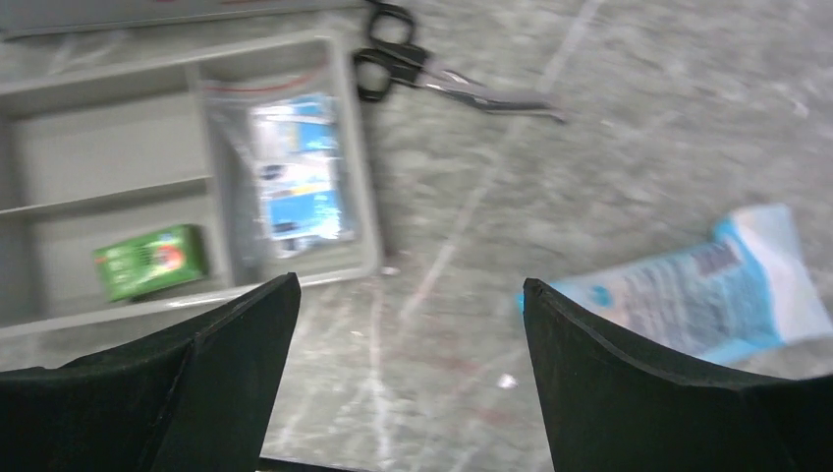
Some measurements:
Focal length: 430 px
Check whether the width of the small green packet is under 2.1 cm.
No.

